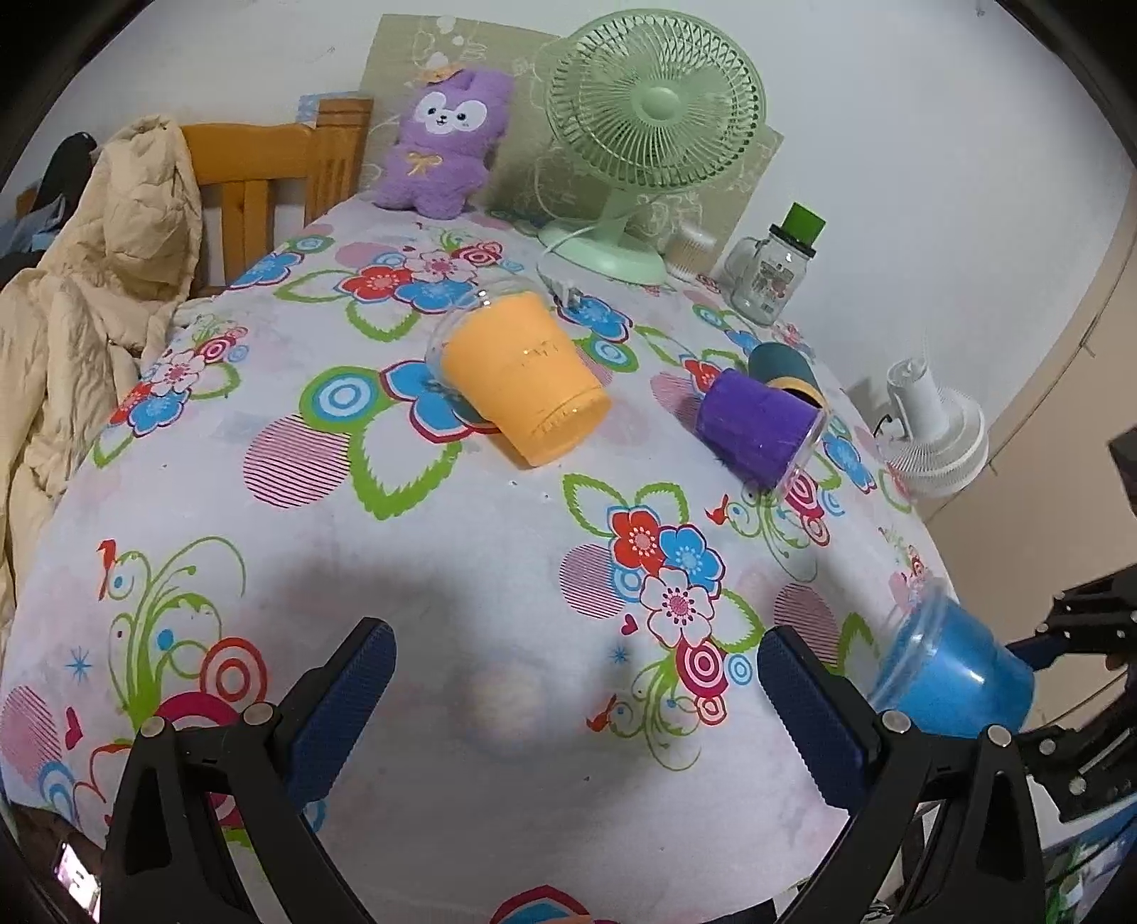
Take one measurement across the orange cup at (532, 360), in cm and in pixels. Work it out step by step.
True size: about 6.0 cm
Opposite edges: (475, 411), (565, 333)
Apparent size = sqrt((565 - 475)^2 + (411 - 333)^2) = 119 px
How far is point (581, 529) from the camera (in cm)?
21.4
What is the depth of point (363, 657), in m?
0.09
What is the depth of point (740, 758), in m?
0.16
